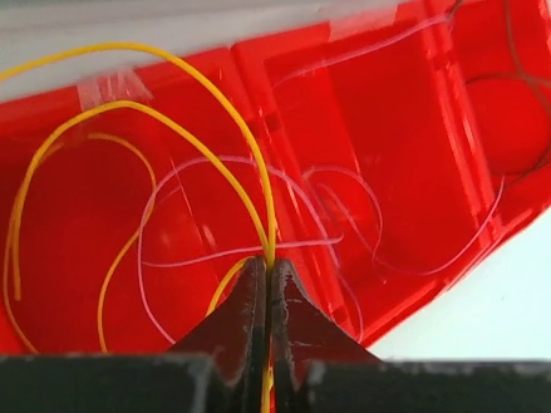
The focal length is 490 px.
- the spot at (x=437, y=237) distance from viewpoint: 11.5 inches
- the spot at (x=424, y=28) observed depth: 9.9 inches
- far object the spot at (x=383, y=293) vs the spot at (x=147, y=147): the spot at (x=383, y=293)
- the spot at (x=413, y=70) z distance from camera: 10.3 inches
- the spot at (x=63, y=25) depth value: 10.3 inches
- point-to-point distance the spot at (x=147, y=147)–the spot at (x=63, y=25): 3.3 inches
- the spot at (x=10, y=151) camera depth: 6.5 inches
